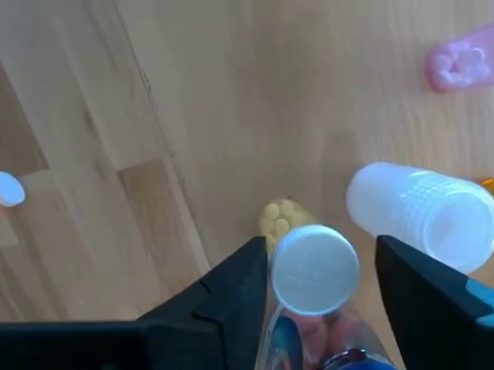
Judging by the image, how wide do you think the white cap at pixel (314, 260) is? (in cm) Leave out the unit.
2.4
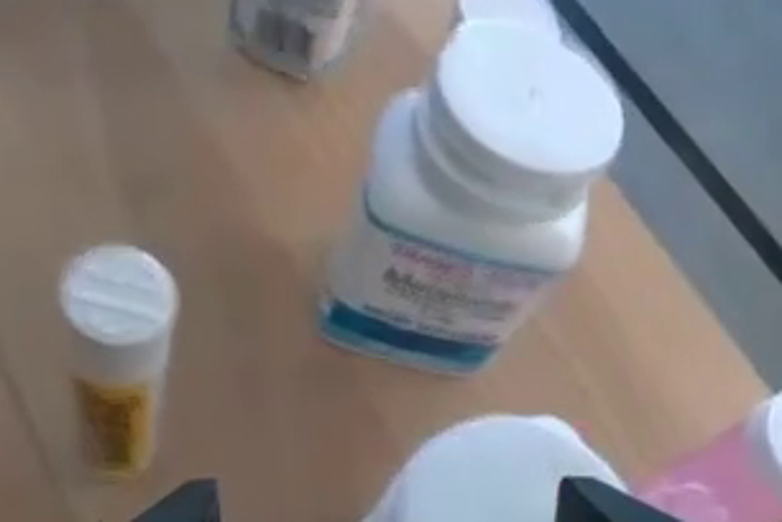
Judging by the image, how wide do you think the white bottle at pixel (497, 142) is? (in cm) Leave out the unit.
4.5
